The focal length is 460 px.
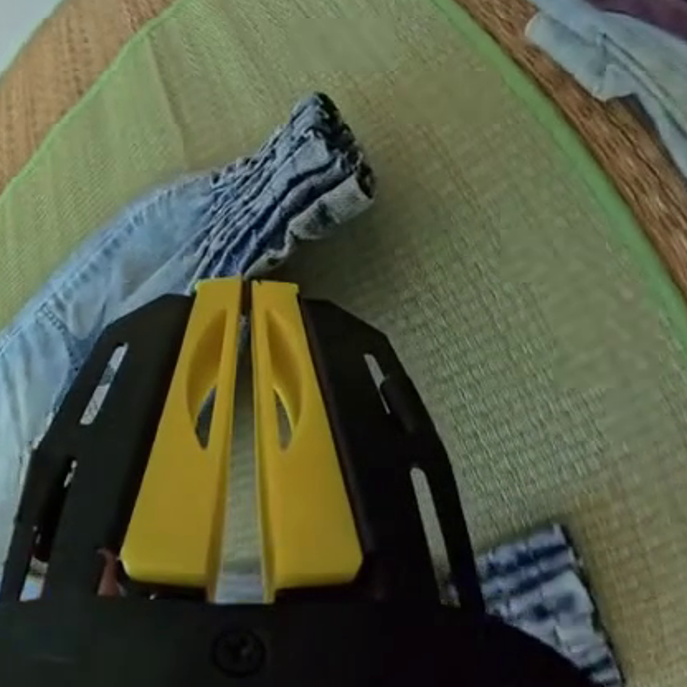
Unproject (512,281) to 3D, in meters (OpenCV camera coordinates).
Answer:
(0.073, -0.025, 0.194)

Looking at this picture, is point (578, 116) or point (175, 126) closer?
point (578, 116)

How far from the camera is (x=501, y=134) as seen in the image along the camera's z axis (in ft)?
0.65

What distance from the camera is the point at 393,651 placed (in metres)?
0.05

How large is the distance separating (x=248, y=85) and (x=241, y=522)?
0.865 feet

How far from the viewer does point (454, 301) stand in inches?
8.04

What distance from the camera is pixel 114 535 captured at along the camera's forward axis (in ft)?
0.19

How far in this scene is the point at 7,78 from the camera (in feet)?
1.44

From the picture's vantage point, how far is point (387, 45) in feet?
0.74

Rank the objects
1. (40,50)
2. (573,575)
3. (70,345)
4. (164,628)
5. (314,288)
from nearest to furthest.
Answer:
(164,628)
(573,575)
(314,288)
(70,345)
(40,50)

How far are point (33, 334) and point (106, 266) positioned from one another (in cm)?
11.5

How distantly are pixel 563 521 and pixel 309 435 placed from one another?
0.15m

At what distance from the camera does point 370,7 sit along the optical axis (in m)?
0.23

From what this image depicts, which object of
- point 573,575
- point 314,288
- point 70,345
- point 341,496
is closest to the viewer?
point 341,496

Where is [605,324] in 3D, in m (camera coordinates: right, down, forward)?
(0.107, -0.005, 0.177)

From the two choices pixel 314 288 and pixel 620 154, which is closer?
pixel 620 154

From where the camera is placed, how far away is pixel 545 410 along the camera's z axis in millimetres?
184

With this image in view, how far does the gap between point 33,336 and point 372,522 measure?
14.52 inches

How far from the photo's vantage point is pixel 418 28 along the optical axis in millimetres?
218

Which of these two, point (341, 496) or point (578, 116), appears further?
point (578, 116)

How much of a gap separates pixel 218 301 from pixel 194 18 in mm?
316

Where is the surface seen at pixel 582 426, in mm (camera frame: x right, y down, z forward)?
(97, 34, 178)

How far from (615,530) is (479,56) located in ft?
0.72
